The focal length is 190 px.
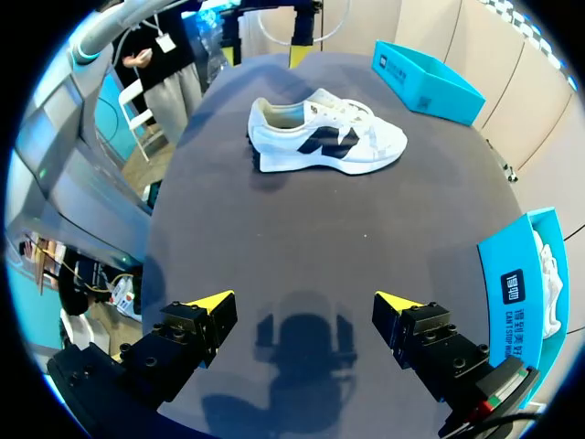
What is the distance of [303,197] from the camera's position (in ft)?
1.017

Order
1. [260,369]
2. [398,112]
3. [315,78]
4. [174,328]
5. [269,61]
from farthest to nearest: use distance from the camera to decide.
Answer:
[269,61] > [315,78] > [398,112] > [260,369] > [174,328]

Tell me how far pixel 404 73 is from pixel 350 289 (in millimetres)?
605

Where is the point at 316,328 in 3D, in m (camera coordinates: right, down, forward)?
(0.015, 0.138, 0.230)

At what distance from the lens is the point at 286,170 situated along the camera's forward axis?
1.089 feet

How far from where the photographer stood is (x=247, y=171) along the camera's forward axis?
13.18 inches

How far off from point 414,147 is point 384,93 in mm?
257

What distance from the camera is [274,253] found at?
273 mm

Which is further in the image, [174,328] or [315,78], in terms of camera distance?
[315,78]

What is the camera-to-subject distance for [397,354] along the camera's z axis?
0.070 metres

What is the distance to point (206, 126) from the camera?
40.4cm

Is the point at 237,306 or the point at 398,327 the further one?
the point at 237,306

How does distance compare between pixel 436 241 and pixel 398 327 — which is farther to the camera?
pixel 436 241

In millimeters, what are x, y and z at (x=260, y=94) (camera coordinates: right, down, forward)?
(-132, -380, 457)

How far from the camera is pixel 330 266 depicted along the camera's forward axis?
26.4 centimetres

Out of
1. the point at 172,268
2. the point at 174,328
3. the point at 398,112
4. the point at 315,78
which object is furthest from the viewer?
the point at 315,78

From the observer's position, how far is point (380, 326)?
0.096 m

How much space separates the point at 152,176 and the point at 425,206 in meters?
1.994

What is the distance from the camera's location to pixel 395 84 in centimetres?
45.3

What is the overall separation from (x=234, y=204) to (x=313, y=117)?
18.8 cm

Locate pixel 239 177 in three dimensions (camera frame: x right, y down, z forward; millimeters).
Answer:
(-119, -86, 329)

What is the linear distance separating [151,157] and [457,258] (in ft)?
7.741

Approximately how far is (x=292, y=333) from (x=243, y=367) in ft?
0.297
